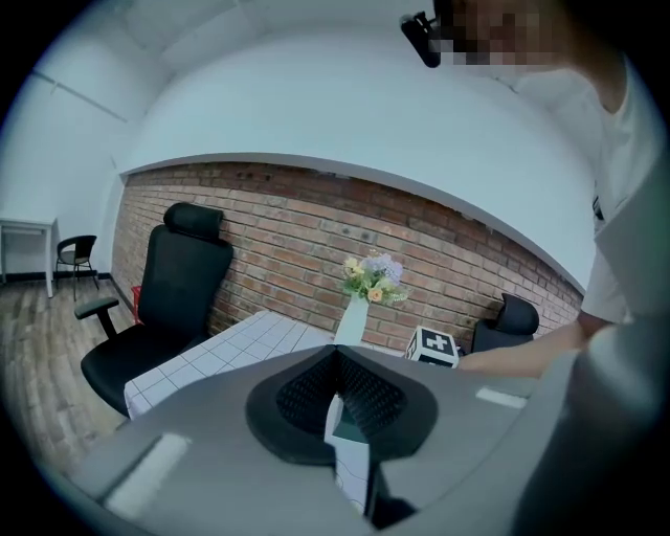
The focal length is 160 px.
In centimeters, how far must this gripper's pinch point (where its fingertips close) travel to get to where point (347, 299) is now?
56.0

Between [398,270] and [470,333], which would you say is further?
[470,333]

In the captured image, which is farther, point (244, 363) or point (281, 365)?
point (244, 363)

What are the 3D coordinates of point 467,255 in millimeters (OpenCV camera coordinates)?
(610, -56, 603)

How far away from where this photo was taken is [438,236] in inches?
24.24

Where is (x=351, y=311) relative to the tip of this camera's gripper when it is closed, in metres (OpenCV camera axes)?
(0.048, 0.096, 0.420)

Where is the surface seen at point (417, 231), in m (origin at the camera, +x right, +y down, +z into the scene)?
(0.352, -0.155, 0.625)

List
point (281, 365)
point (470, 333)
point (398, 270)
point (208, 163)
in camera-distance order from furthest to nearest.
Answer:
point (208, 163) → point (470, 333) → point (398, 270) → point (281, 365)

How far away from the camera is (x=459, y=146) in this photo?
46.6 centimetres

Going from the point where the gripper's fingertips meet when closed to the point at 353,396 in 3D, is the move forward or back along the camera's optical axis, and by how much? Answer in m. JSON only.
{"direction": "back", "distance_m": 0.028}

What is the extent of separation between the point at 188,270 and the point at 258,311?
40.4 cm

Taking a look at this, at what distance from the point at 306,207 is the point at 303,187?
10.0 cm

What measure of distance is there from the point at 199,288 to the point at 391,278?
830 millimetres

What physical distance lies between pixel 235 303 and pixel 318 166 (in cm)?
75.6

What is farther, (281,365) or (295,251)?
(295,251)

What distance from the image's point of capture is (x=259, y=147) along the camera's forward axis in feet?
1.782

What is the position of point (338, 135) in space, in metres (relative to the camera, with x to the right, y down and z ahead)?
(0.014, -0.518, 0.511)

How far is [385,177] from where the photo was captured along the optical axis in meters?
0.534

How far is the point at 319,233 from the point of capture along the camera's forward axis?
2.187 feet

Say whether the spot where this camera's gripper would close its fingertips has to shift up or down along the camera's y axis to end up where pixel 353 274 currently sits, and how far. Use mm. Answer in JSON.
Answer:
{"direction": "up", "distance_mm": 32}

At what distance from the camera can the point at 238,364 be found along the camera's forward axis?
1.080ft

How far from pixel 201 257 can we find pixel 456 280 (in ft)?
3.952

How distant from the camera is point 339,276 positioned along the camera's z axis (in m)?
0.663

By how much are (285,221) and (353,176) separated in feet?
1.160

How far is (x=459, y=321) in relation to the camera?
2.008 feet

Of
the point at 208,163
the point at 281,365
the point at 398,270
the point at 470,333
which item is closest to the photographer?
the point at 281,365

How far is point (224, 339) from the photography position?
0.395 metres
